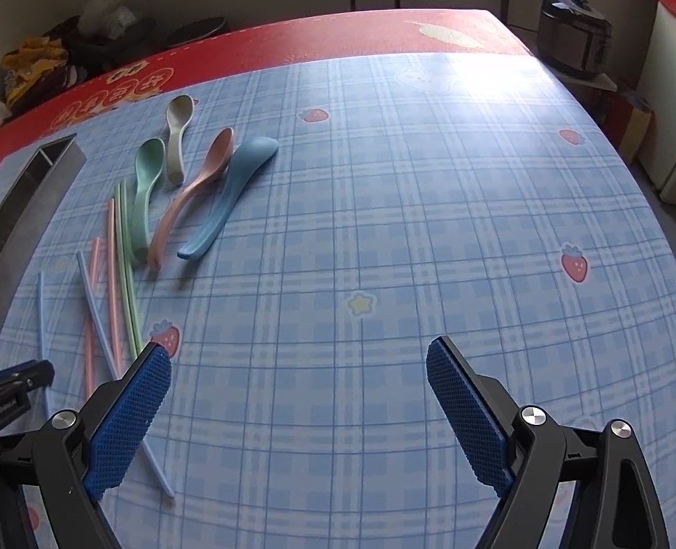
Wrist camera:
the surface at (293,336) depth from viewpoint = 8.3 in
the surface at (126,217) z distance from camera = 10.9 in
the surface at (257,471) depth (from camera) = 6.7 in
